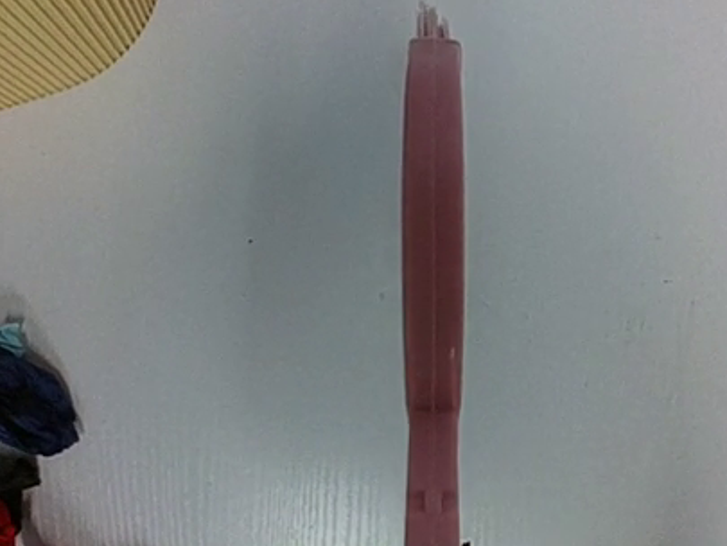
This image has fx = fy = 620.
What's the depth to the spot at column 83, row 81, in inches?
11.5 in
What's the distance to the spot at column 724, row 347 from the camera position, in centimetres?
29.0 cm
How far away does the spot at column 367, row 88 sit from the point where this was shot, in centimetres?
29.6 cm
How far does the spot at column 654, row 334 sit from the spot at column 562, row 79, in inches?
5.6 in
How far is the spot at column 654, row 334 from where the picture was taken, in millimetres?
289 mm
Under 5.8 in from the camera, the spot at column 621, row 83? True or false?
False
